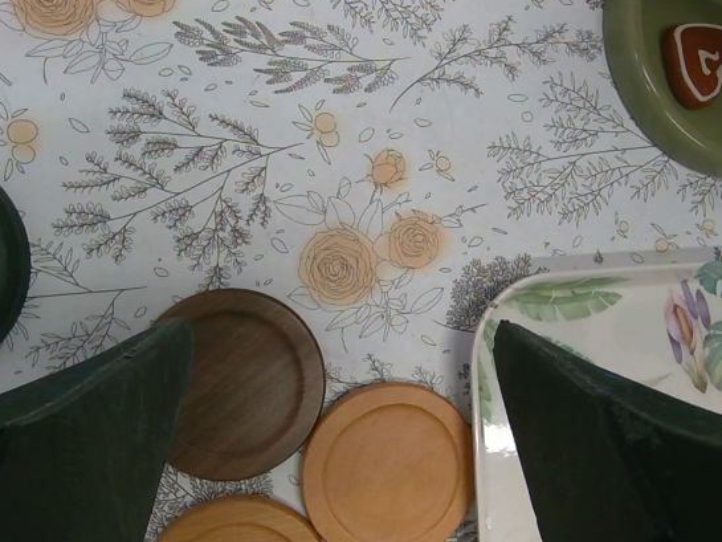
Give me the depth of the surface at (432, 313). 0.267 meters
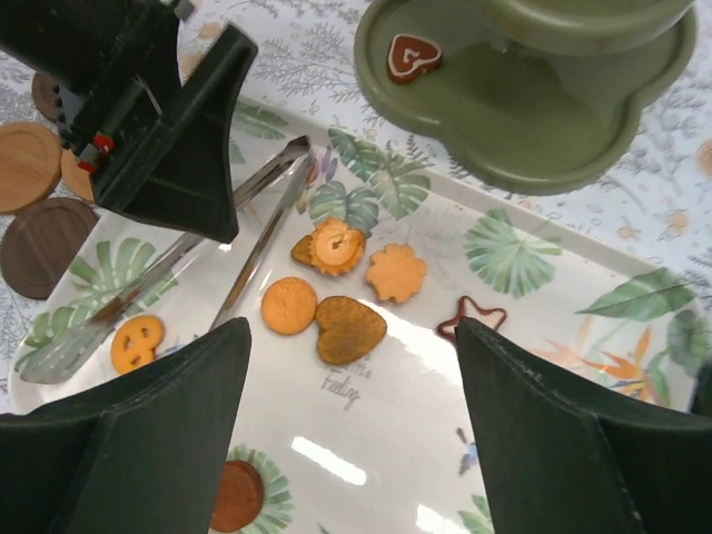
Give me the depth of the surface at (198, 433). 0.103 meters
